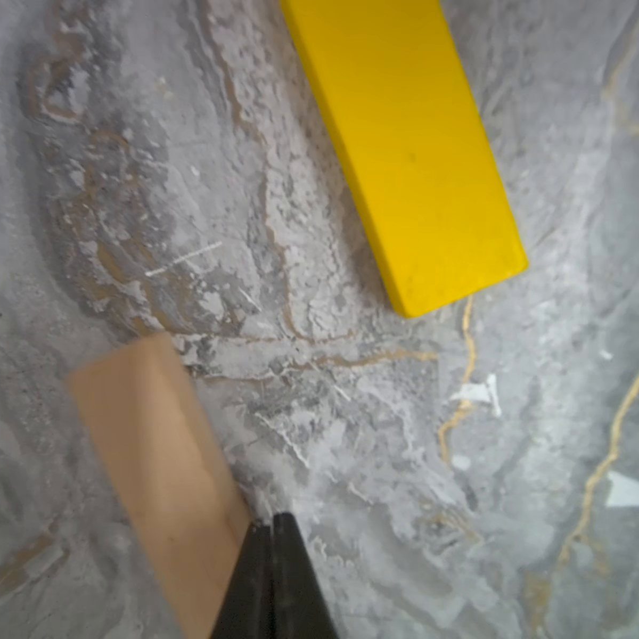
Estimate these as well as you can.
(1) Quick one: lateral offset from the jaws to the yellow block near (383,67)? Report lengths in cm. Reply in plain English.
Solution: Looks like 2.5cm right.
(2) If the end effector travels 2cm straight along where it's pointed, does it stop short of the yellow block near (383,67)? True or false?
Solution: True
(3) Please report the up or down distance, in the wrist camera image, between the gripper's pointing line and the yellow block near (383,67). Report lengths in cm. Reply in plain English.
Solution: Go 10.1cm up.
